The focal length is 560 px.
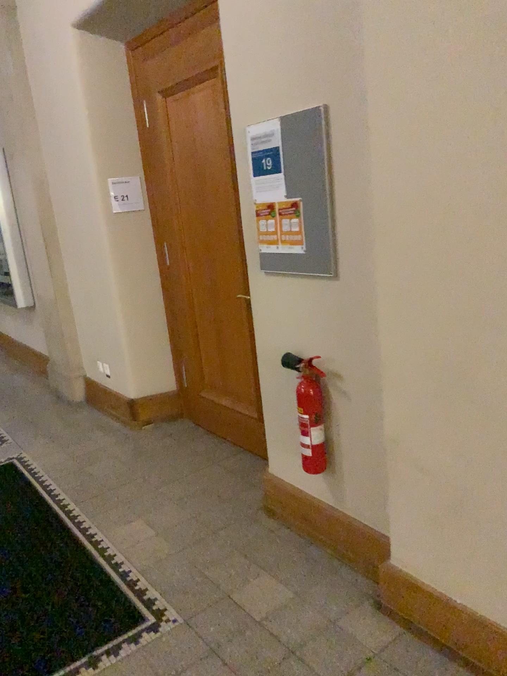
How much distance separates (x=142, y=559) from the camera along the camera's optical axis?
2.50 meters

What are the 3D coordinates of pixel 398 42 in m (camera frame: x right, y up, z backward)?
(0.40, 0.79, -1.52)

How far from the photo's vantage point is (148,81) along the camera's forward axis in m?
3.49

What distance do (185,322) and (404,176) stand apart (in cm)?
243

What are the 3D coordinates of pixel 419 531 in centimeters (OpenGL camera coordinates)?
(56, -68, -189)

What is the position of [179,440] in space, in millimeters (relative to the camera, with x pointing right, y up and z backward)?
(-485, -736, -3732)

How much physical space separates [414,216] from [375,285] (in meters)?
0.30

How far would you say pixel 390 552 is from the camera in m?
2.09

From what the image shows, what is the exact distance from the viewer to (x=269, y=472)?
8.88 feet

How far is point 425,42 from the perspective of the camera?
4.78ft

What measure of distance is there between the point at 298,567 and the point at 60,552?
1123 mm

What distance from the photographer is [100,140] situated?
11.8 ft

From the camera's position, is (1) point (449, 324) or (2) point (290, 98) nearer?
(1) point (449, 324)

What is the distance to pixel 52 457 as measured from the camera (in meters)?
3.68

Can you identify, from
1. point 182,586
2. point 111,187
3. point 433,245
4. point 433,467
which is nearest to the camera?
point 433,245

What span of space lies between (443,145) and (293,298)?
3.20 ft

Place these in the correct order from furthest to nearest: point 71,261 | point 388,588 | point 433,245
point 71,261 → point 388,588 → point 433,245

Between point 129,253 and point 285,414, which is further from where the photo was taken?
point 129,253

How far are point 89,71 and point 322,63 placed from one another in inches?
84.6

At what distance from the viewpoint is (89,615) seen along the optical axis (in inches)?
86.4

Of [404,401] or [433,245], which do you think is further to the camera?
[404,401]

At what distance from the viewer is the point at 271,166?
2213 millimetres

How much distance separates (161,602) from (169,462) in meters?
1.25
